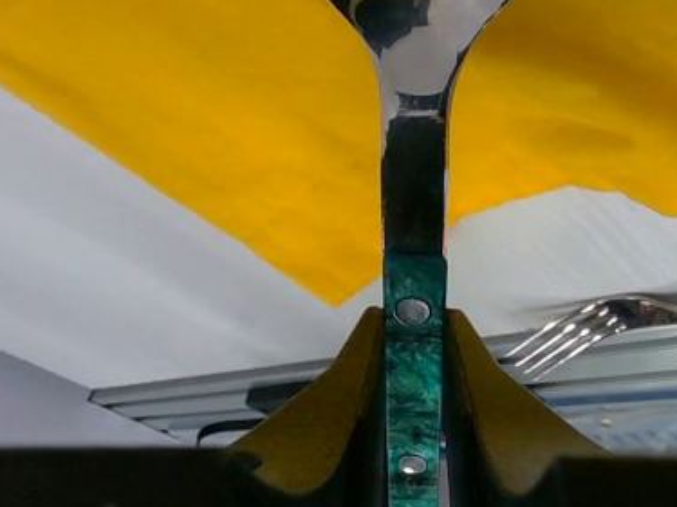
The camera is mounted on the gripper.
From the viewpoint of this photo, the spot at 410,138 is 116 millimetres away.
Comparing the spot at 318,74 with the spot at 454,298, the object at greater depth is the spot at 454,298.
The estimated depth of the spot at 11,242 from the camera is 365 millimetres.
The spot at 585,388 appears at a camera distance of 333 millimetres.
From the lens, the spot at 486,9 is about 103 millimetres away.
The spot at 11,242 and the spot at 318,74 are 240 millimetres apart.
